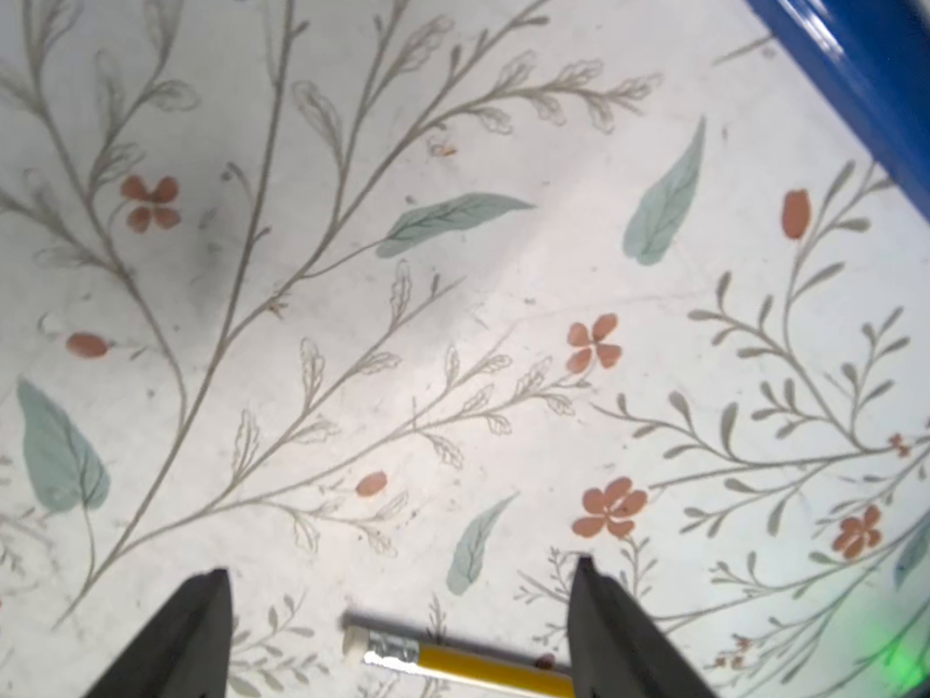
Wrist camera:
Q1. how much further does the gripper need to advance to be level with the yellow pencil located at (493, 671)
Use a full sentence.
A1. The forward offset of the yellow pencil located at (493, 671) from the gripper's fingertips along the gripper's pointing direction is 38 mm.

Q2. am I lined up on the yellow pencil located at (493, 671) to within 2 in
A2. no

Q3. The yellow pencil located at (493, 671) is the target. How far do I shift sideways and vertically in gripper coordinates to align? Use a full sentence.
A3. The sideways and vertical offset from the gripper's axis to the yellow pencil located at (493, 671) is 23 mm to the right and 79 mm down.

